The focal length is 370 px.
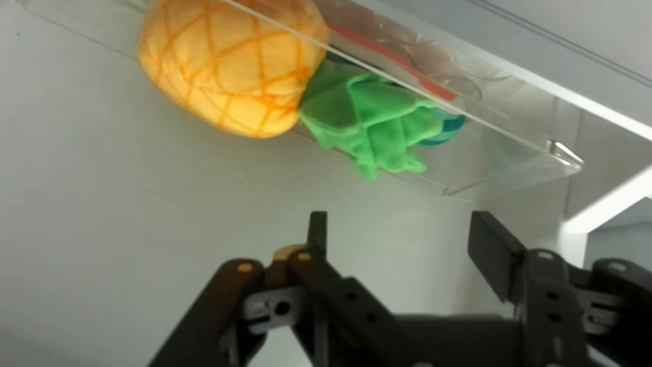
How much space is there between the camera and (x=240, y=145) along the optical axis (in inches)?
10.45

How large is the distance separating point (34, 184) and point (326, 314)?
244mm

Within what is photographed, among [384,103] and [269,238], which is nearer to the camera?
[384,103]

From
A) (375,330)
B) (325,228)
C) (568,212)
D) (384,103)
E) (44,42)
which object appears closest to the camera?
(375,330)

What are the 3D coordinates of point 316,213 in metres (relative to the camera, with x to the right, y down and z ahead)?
(-0.005, 0.012, 0.157)

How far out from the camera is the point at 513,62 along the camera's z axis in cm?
13.4

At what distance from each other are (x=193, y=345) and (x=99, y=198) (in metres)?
0.20

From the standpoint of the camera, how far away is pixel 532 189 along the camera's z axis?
0.799 ft

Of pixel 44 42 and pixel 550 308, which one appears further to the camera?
pixel 44 42

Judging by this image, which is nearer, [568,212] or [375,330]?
[375,330]

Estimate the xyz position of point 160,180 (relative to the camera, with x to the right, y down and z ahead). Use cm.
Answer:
(-11.2, -0.3, 25.3)

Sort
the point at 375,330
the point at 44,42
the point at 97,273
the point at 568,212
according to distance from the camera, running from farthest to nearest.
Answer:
the point at 44,42 > the point at 97,273 > the point at 568,212 > the point at 375,330

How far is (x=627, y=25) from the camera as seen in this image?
150 mm

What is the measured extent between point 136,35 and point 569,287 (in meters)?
0.30

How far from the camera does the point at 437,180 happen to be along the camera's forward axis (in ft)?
0.91

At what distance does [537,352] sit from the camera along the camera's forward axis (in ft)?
0.24

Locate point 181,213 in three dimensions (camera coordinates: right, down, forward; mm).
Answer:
(-97, 19, 250)

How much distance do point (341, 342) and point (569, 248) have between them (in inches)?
7.35

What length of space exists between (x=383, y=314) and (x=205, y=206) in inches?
7.52

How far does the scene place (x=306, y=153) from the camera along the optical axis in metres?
0.27

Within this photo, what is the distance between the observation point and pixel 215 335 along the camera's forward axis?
3.46 inches

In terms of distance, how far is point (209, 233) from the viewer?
0.25 m

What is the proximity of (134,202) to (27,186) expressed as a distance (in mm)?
68
